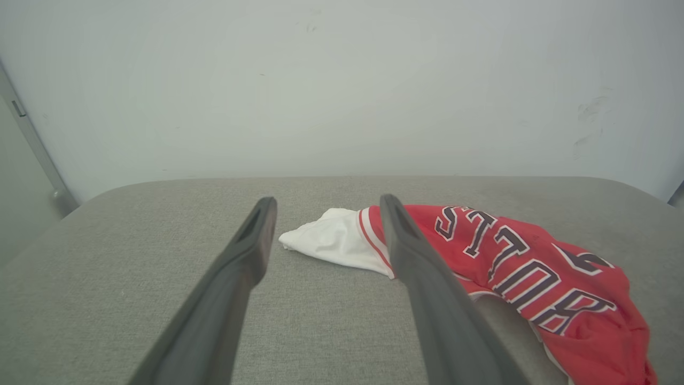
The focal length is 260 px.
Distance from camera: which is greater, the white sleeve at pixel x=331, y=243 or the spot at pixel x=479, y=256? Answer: The white sleeve at pixel x=331, y=243 is the farther one.
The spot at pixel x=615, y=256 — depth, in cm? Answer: The depth is 32.2 centimetres.
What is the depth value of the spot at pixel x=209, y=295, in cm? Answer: 6.3 centimetres or so.
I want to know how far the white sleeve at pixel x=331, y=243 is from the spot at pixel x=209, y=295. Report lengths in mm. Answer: Around 240 millimetres, point to point.
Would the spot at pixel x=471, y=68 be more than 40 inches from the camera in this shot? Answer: no
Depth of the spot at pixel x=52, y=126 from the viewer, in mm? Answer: It's 585 millimetres away.
